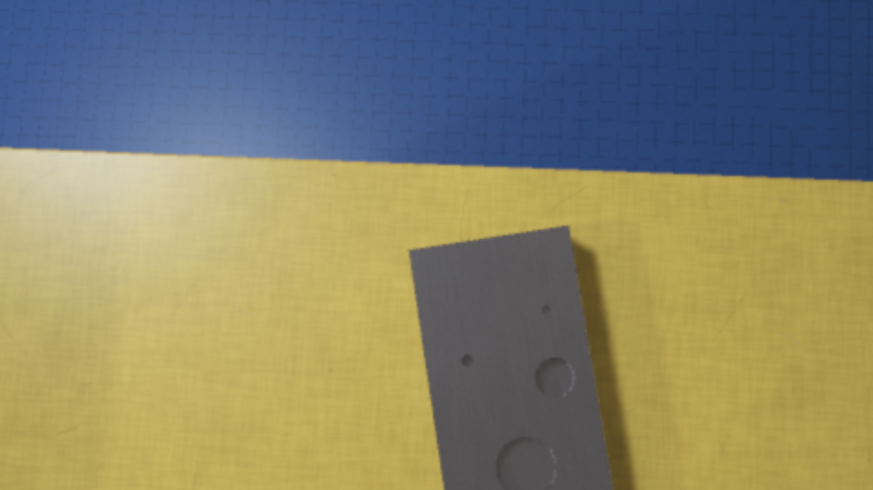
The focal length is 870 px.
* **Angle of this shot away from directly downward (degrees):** 11°
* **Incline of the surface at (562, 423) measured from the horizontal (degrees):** 0°
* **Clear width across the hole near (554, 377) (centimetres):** 2.7 cm
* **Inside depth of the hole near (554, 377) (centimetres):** 0.8 cm
